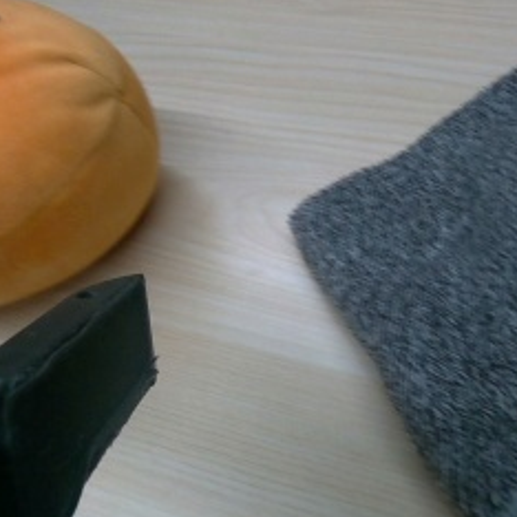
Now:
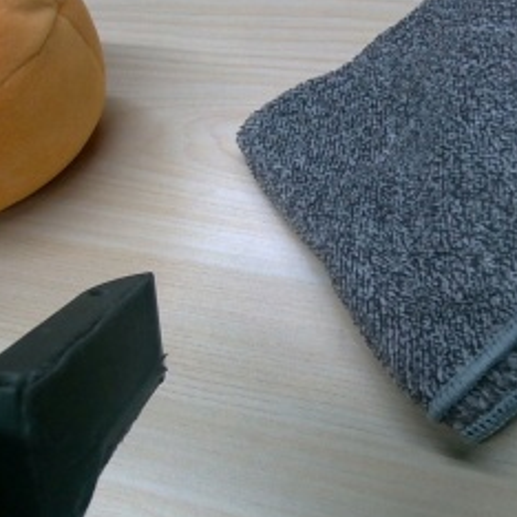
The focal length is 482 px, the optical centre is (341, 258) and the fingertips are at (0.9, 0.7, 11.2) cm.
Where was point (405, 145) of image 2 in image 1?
[458, 241]
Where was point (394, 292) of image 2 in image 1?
[448, 404]
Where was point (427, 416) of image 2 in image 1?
out of view
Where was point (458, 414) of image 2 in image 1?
out of view
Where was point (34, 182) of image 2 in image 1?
[92, 257]
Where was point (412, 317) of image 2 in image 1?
[465, 431]
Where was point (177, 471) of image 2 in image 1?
out of view
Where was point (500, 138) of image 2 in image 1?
out of view
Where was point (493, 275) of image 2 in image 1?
out of view
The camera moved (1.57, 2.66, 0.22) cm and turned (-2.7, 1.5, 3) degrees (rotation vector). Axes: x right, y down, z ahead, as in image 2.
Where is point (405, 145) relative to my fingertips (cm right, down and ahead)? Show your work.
In image 1: (458, 241)
Lens distortion: small
Without the rotation = (458, 241) rotated by (2.7, -1.5, -3) degrees = (443, 213)
Disparity in y = 213 − 145 = 68 px
Pixels from centre = 213 − 258 = -45 px
Depth = (focal length × move down − pixels from centre × move ahead) ÷ disparity = (482 × 2.66 − (-45) × 0.22) ÷ 68 = (1282.12 − (-9.9)) ÷ 68 = 1292.02 ÷ 68 = 19.0 cm
Right of the camera = (x − centre x) × depth ÷ focal length = (405 − 341) × 19.0 ÷ 482 = 2.5 cm
Down from the camera = (y − centre y) × depth ÷ focal length = (145 − 258) × 19.0 ÷ 482 = -4.5 cm
Offset = (right, down, depth) − fingertips = (2.5, -4.5, 19.0) − (0.9, 0.7, 11.2) = (1.6, -5.2, 7.8) cm
If I closed now, would that point be between the fingertips? no
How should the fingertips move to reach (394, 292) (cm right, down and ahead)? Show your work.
In image 1: (448, 404)
Lens distortion: small
Without the rotation = (448, 404) rotated by (2.7, -1.5, -3) degrees = (440, 373)
Disparity in y = 373 − 292 = 81 px
Pixels from centre = 373 − 258 = 115 px
Depth = (focal length × move down − pixels from centre × move ahead) ÷ disparity = (482 × 2.66 − 115 × 0.22) ÷ 81 = (1282.12 − 25.3) ÷ 81 = 1256.82 ÷ 81 = 15.5 cm
Right of the camera = (x − centre x) × depth ÷ focal length = (394 − 341) × 15.5 ÷ 482 = 1.7 cm
Down from the camera = (y − centre y) × depth ÷ focal length = (292 − 258) × 15.5 ÷ 482 = 1.1 cm
Offset = (right, down, depth) − fingertips = (1.7, 1.1, 15.5) − (0.9, 0.7, 11.2) = (0.8, 0.4, 4.3) cm
If I closed now, would that point be between the fingertips? no
